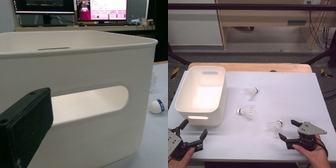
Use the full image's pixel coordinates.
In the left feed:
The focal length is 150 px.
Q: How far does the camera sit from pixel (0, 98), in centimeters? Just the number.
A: 11.8
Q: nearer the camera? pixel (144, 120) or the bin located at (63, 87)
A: bin located at (63, 87)
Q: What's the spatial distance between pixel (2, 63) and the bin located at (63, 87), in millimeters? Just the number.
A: 44
